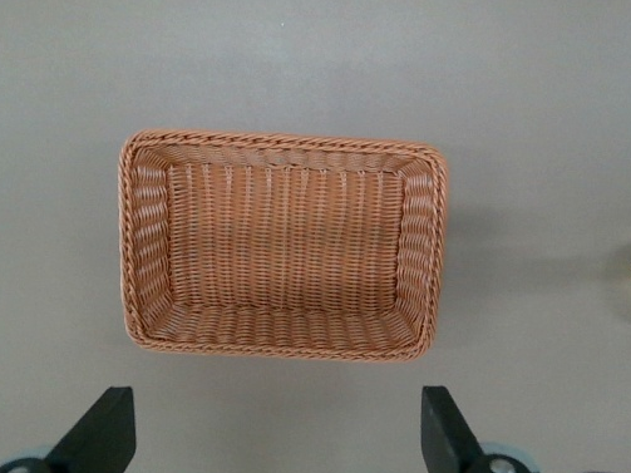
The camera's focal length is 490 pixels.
[request] Before I do anything, I need to know how wide the brown basket is.
[reply] About 24.1 centimetres.
[request] The length of the brown basket is what?
[reply] About 34.1 centimetres.
[request] Find the distance between the brown basket and the camera.
[reply] About 57.4 centimetres.
